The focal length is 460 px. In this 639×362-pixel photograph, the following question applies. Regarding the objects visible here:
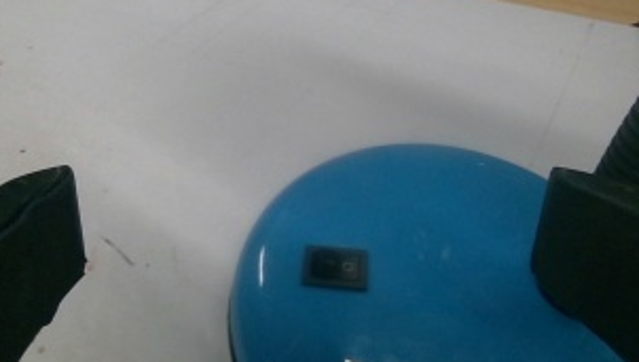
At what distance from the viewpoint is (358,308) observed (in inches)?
5.81

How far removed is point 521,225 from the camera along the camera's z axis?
0.555 feet

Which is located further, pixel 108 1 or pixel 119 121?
pixel 108 1

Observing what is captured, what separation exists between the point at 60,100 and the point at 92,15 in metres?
0.110

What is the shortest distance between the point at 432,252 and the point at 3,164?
0.717 feet

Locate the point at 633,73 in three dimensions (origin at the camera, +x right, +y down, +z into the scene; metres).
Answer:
(0.174, -0.061, 0.274)

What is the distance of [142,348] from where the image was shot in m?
0.163

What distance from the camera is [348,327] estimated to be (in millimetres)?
143

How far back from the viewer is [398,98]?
0.262 meters

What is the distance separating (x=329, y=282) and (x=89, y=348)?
3.63 inches

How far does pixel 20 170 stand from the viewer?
0.224 m

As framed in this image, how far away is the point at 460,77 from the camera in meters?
0.275

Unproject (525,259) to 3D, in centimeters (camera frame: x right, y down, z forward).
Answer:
(6.7, 2.6, 16.0)

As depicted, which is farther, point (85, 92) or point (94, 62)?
point (94, 62)

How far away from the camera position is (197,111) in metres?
0.256

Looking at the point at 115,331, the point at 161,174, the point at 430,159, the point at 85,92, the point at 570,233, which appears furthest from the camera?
the point at 85,92

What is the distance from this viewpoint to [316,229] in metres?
0.167

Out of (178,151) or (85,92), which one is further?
(85,92)

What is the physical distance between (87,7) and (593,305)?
15.20 inches

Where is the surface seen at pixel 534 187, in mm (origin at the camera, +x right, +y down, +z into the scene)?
(79, 2, 182)

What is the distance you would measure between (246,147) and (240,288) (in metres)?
0.097

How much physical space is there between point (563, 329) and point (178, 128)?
0.194m

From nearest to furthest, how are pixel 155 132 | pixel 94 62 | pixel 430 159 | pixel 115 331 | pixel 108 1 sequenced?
pixel 115 331 → pixel 430 159 → pixel 155 132 → pixel 94 62 → pixel 108 1
